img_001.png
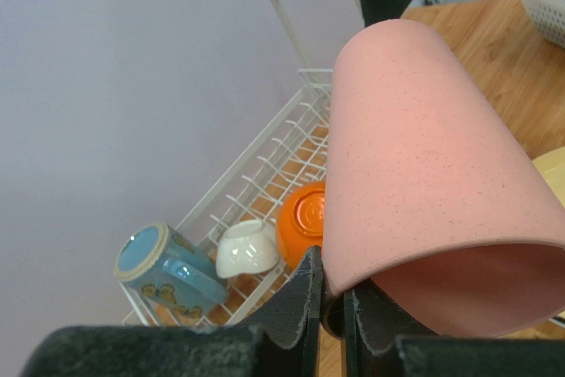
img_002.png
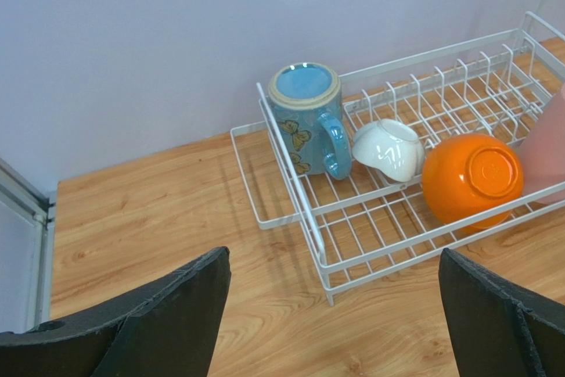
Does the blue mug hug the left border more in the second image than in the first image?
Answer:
no
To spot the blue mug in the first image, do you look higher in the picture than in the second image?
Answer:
no
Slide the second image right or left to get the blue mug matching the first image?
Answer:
left
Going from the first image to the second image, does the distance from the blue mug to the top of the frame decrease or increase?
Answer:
decrease
